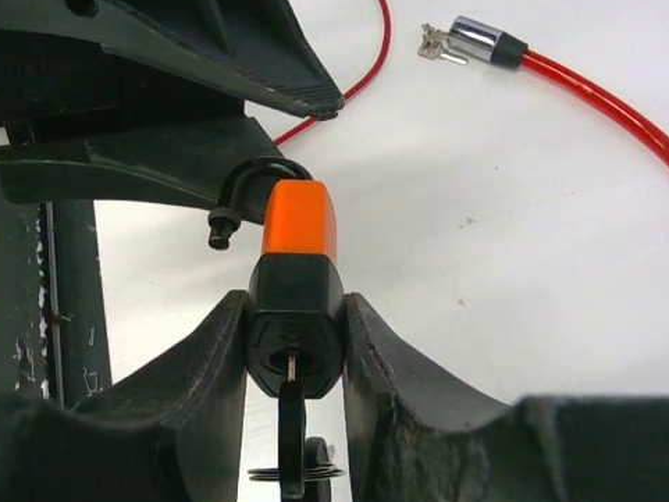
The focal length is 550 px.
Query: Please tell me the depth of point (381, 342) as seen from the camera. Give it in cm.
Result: Around 10.5 centimeters
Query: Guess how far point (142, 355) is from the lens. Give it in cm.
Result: Around 36.0 centimeters
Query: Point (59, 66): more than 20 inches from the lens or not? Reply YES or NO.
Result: NO
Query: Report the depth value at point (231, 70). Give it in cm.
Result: Around 15.2 centimeters
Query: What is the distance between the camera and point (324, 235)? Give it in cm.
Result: Around 12.8 centimeters
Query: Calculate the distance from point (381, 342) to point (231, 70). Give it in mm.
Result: Around 91 millimeters
